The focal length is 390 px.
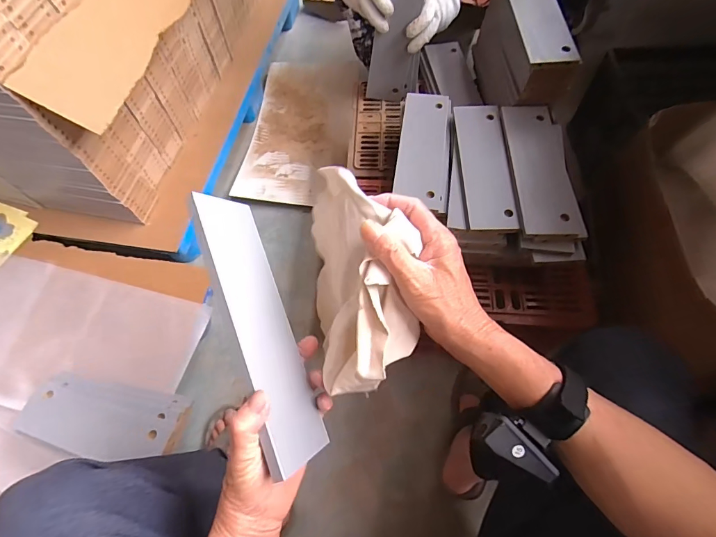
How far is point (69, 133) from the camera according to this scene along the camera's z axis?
0.661 m

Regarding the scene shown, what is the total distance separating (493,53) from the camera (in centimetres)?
76.0

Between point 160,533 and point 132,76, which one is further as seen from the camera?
point 132,76

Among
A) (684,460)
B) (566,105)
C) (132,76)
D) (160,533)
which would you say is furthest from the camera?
(566,105)

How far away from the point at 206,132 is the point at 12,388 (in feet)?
2.340

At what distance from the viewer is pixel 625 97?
0.856m

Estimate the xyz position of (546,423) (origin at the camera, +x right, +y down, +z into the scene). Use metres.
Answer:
(0.154, 0.127, 0.317)

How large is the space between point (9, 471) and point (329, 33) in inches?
54.91

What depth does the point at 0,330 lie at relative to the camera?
2.584ft

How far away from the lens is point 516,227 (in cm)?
60.8

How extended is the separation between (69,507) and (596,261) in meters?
0.851

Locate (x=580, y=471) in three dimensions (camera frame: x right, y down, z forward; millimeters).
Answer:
(188, 171, 326)

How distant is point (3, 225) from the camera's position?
35.32 inches

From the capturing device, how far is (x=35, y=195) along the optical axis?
2.864 ft

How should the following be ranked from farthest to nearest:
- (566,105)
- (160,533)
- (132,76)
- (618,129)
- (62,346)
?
(566,105), (618,129), (62,346), (132,76), (160,533)

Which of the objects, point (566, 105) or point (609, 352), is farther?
point (566, 105)

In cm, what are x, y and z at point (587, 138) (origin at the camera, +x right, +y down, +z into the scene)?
(59.1, -33.4, 99.7)

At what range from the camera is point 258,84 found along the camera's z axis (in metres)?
1.087

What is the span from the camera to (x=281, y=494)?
13.81 inches

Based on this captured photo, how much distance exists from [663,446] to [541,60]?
562 mm

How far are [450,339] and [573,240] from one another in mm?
381

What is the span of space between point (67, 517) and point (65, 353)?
0.530 meters

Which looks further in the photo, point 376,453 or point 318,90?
point 318,90
